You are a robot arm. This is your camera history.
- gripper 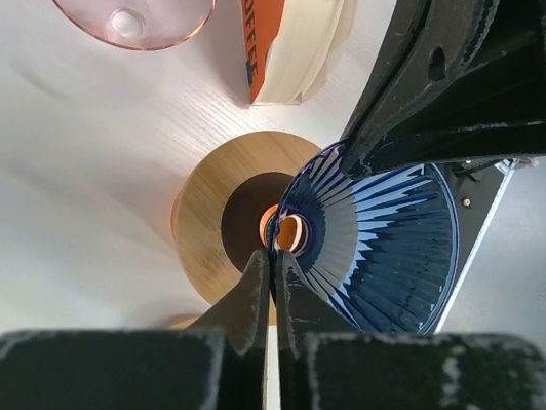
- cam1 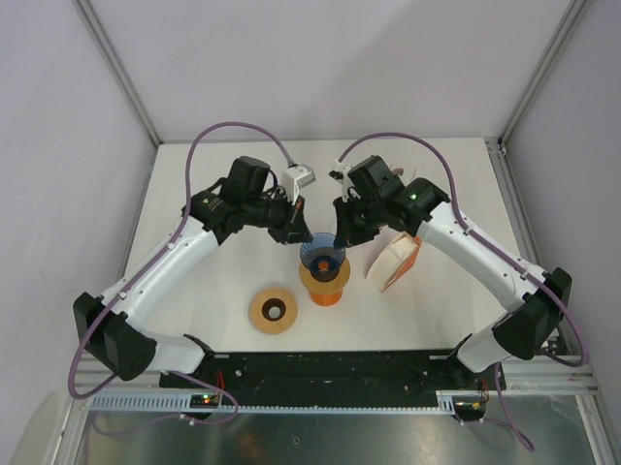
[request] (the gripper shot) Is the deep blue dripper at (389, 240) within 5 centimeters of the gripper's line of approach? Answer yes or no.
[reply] No
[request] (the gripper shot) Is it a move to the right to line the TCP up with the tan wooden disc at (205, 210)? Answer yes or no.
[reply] No
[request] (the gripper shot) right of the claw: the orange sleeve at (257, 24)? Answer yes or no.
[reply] No
